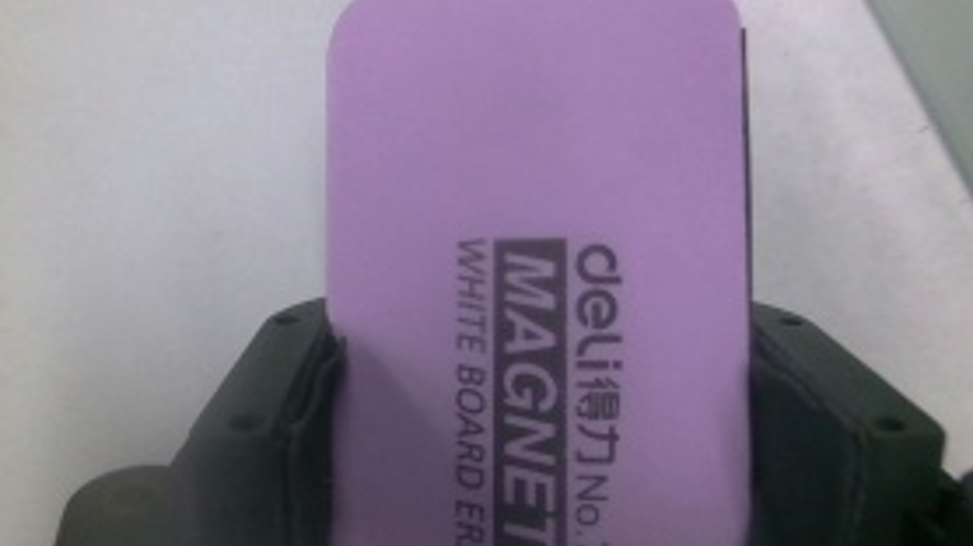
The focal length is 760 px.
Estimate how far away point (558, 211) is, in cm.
8.8
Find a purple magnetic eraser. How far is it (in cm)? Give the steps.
Pixel: (540, 299)
Edge pixels: (348, 348), (747, 348)
Size in pixels = 747 − 348 = 399 px
Physical size ≈ 4.6 cm
Depth = focal length × physical size / size in pixels = 760 × 4.6 / 399 = 8.8 cm
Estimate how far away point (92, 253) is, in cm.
15.4
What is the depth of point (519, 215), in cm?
8.9
